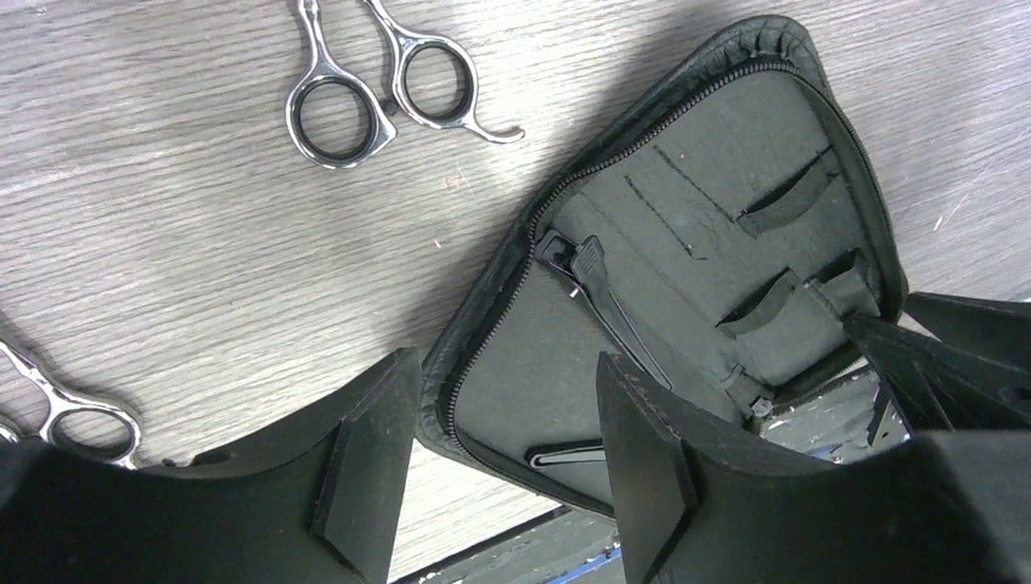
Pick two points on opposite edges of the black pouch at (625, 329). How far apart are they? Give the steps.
True size ≈ 21.2 cm
Edge pixels: (464, 463), (858, 137)
Apparent size = √((858 − 464)² + (463 − 137)²) = 511 px
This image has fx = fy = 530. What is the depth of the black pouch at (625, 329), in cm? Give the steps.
Depth = focal length × true size ÷ apparent size = 530 × 21.2 ÷ 511 = 22.0 cm
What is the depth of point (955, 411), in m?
0.226
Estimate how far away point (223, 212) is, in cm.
15.0
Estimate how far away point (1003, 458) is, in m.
0.034
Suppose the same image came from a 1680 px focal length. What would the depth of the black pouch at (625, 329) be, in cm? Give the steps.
Depth = focal length × true size ÷ apparent size = 1680 × 21.2 ÷ 511 = 69.7 cm
